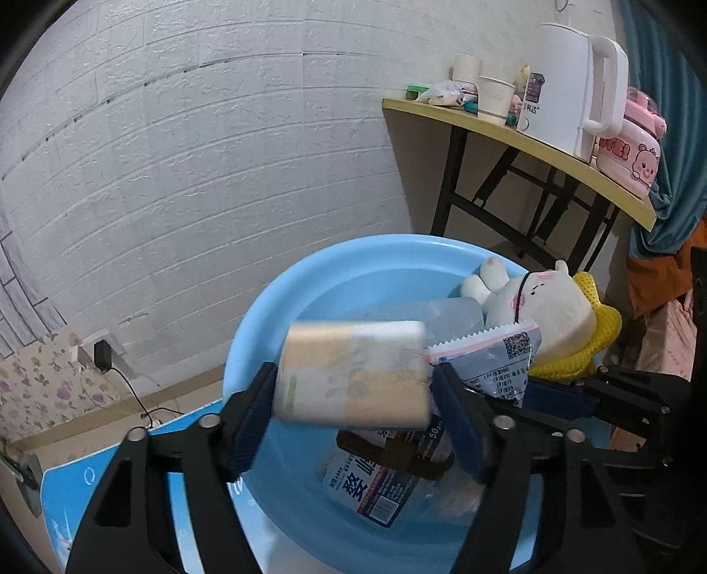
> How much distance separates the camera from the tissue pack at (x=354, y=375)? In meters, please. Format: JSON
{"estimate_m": 0.102}
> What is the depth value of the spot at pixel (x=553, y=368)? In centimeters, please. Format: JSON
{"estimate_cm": 12.2}
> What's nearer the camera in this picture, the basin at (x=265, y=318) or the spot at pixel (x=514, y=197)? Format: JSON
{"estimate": "basin at (x=265, y=318)"}
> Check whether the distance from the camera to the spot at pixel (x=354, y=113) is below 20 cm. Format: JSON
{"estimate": false}
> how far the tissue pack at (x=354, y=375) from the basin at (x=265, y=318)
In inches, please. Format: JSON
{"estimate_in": 3.5}
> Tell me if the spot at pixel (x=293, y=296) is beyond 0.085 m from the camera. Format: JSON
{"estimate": true}
